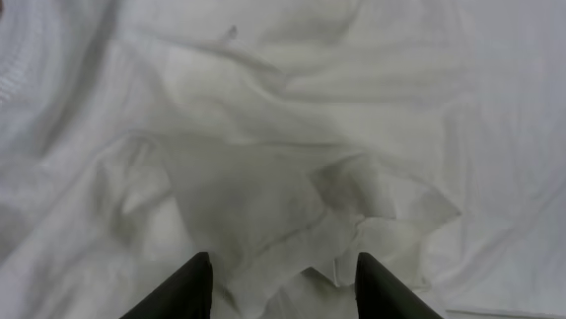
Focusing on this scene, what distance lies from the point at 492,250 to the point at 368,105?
155mm

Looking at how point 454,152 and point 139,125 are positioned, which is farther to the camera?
point 454,152

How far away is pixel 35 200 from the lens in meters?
0.112

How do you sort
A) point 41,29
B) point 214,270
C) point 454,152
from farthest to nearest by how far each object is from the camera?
point 454,152 → point 214,270 → point 41,29

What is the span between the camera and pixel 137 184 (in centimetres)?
12.4

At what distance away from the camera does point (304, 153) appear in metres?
0.155

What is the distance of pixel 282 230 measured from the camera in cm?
14.5

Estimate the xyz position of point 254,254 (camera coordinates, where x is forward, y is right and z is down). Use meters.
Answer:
(0.141, -0.012, 0.042)

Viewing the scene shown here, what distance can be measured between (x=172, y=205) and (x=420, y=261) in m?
0.143

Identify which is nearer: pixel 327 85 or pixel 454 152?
pixel 327 85

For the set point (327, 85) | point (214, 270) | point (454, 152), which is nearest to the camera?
point (214, 270)

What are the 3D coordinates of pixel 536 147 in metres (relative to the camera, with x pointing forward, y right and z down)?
(0.241, 0.195, -0.009)

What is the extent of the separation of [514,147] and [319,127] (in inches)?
6.53

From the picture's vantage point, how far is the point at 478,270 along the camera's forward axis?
0.224 m

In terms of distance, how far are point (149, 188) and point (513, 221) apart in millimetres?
254

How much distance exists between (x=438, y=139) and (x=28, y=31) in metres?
0.203

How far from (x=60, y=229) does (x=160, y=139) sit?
47 millimetres

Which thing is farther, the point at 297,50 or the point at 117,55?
the point at 297,50

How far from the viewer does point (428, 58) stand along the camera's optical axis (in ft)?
0.602

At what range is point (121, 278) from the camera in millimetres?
125

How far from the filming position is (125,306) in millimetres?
125

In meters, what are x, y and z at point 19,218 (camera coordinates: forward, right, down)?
(0.110, -0.091, 0.020)

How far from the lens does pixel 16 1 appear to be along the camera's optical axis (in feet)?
0.342
